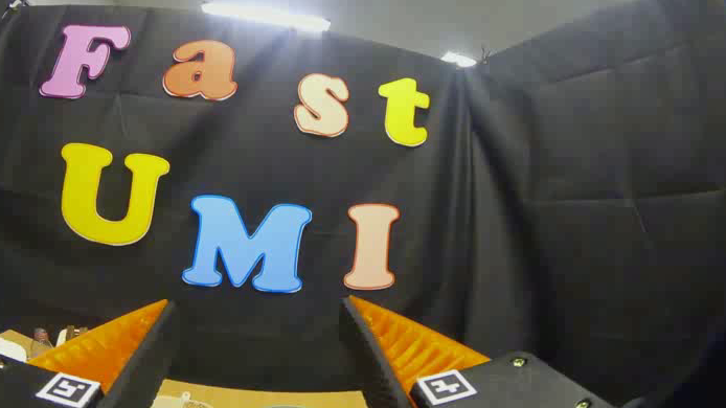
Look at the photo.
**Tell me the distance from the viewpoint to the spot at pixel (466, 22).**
About 2475 mm from the camera.

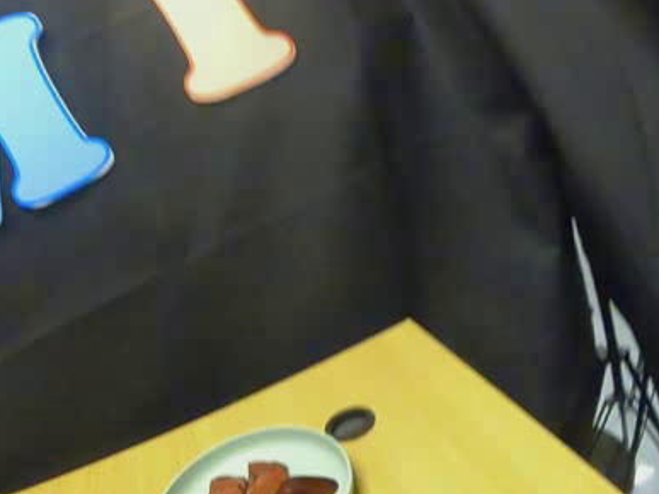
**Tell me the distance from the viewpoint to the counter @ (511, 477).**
About 397 mm from the camera.

